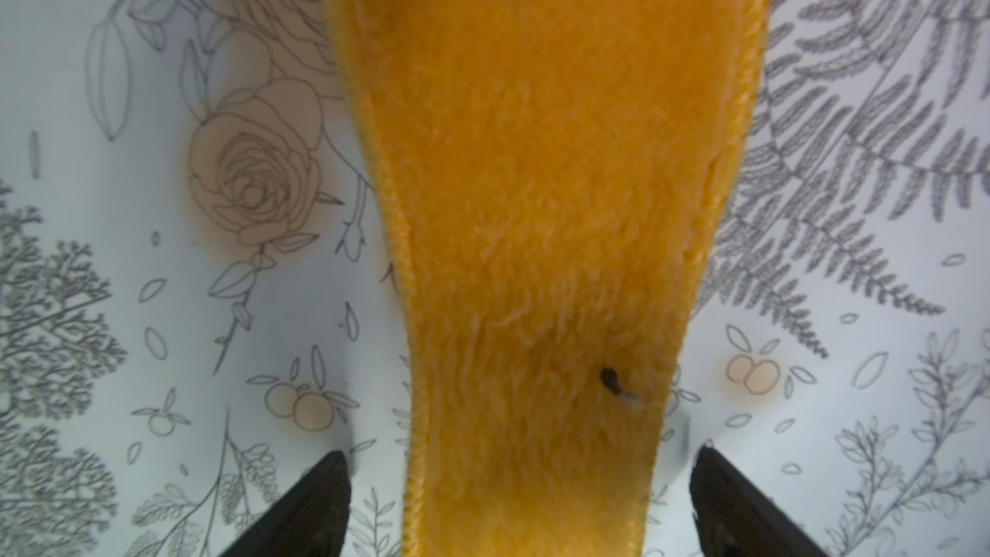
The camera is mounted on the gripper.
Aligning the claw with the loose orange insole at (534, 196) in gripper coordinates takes 0.1 inches to the right and 2.4 inches up.
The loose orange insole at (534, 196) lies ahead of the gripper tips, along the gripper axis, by 0.5 inches.
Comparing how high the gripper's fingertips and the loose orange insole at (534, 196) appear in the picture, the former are lower.
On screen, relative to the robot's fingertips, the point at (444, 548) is lower.
